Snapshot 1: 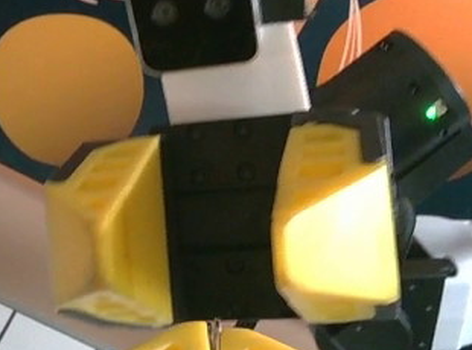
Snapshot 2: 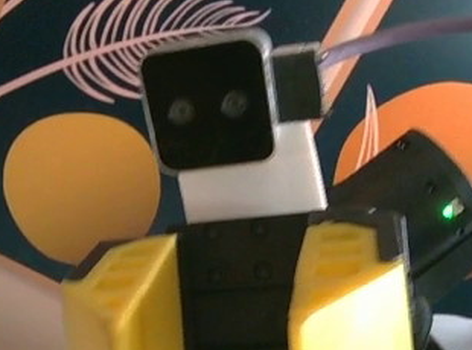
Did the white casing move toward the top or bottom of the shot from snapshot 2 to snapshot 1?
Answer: Top
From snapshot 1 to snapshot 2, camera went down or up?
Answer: Up
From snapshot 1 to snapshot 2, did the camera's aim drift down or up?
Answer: Up
